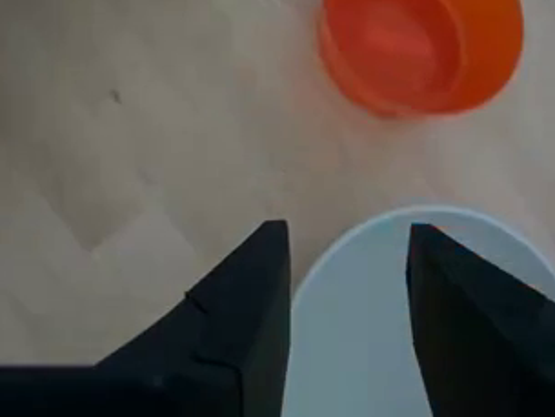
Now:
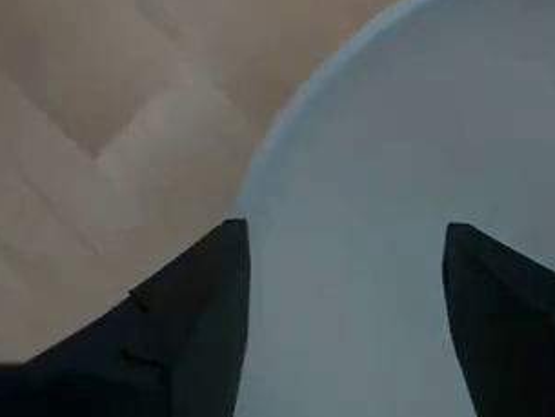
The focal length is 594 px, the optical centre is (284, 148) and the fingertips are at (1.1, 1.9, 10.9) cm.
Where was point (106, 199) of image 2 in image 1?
[94, 279]
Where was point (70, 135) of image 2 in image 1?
[76, 235]
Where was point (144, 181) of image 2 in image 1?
[121, 271]
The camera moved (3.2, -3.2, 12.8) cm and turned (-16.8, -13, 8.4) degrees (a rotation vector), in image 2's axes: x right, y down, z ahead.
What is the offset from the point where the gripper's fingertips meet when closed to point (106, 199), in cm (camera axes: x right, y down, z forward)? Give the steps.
In image 1: (94, 279)
Lens distortion: small
Corrected for the turn = (94, 279) rotated by (16.8, 13, -8.4) degrees = (245, 116)
Disparity in x = 245 - 106 = 139 px
Pixels from centre = 245 - 284 = -39 px
Depth = (focal length * move right - pixels from centre * move ahead) / disparity = (594 * 3.2 - (-39) * 12.8) / 139 = (1900.8 - (-499.2)) / 139 = 2400 / 139 = 17.3 cm
Right of the camera = (x - centre x) * depth / focal length = (106 - 284) * 17.3 / 594 = -5.2 cm
Down from the camera = (y - centre y) * depth / focal length = (199 - 148) * 17.3 / 594 = 1.5 cm
From the fingertips = (right, down, depth) - fingertips = (-5.2, 1.5, 17.3) - (1.1, 1.9, 10.9) = (-6.3, -0.4, 6.4) cm
Would closing now pinch that exact spot? no
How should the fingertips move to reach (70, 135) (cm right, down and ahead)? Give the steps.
In image 1: (76, 235)
Lens distortion: small
Corrected for the turn = (76, 235) rotated by (16.8, 13, -8.4) degrees = (221, 78)
Disparity in x = 221 - 70 = 151 px
Pixels from centre = 221 - 284 = -63 px
Depth = (focal length * move right - pixels from centre * move ahead) / disparity = (594 * 3.2 - (-63) * 12.8) / 151 = (1900.8 - (-806.4)) / 151 = 2707.2 / 151 = 17.9 cm
Right of the camera = (x - centre x) * depth / focal length = (70 - 284) * 17.9 / 594 = -6.4 cm
Down from the camera = (y - centre y) * depth / focal length = (135 - 148) * 17.9 / 594 = -0.4 cm
From the fingertips = (right, down, depth) - fingertips = (-6.4, -0.4, 17.9) - (1.1, 1.9, 10.9) = (-7.5, -2.3, 7.0) cm
Would closing now pinch that exact spot? no
